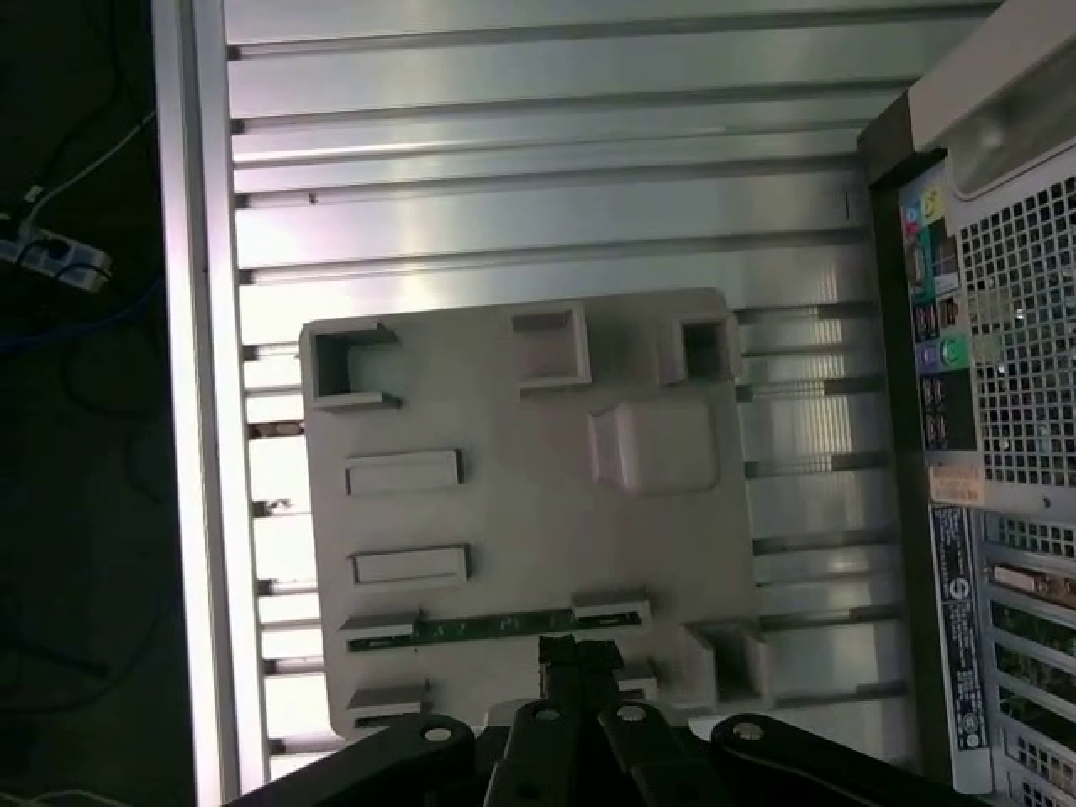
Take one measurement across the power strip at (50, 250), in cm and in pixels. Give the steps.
Real size ≈ 7.2 cm
Edge pixels: (42, 273), (57, 234)
Apparent size = √((57 - 42)² + (273 - 234)²) = 42 px
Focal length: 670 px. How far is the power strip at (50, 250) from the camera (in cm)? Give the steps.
Distance from the camera = focal length × real size / apparent size = 670 × 7.2 / 42 = 114.9 cm
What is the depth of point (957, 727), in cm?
32.4
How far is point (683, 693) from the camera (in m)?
0.330
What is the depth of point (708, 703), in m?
0.296
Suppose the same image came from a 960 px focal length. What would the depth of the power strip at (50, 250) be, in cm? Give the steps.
Distance from the camera = focal length × real size / apparent size = 960 × 7.2 / 42 = 164.6 cm
